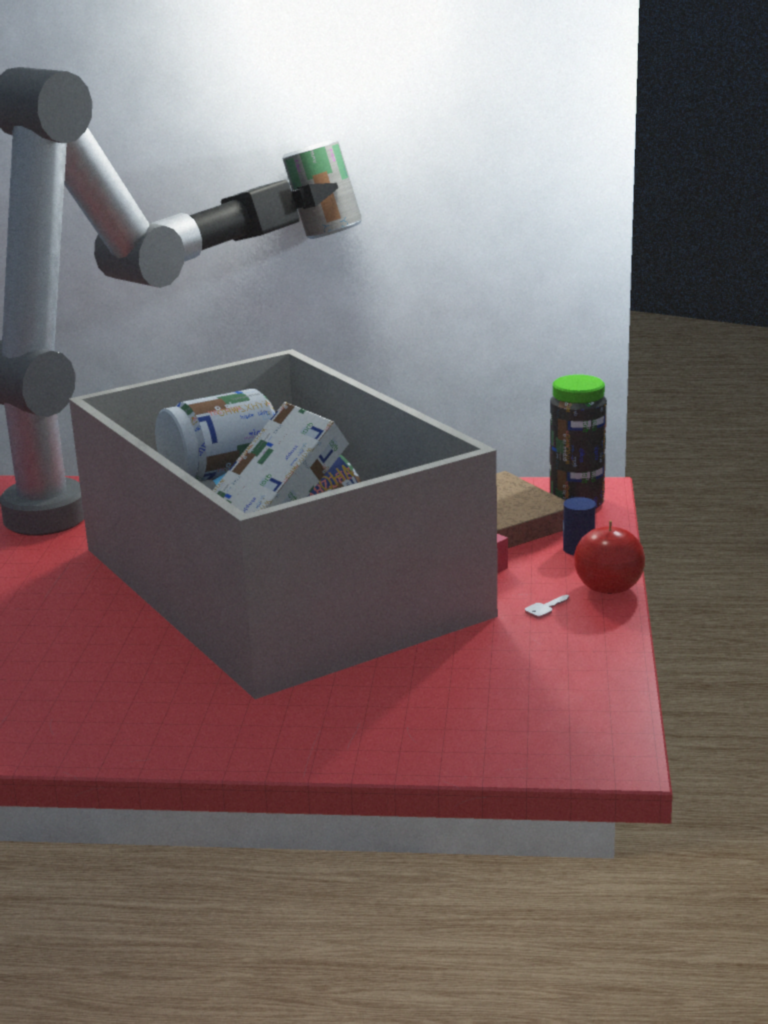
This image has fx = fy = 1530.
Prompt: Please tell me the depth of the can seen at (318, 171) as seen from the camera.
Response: 1.88 m

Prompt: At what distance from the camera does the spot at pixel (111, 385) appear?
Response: 2.11 m

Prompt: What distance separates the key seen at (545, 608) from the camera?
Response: 1.45 m

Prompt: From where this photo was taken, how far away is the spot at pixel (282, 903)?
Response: 2.27 m

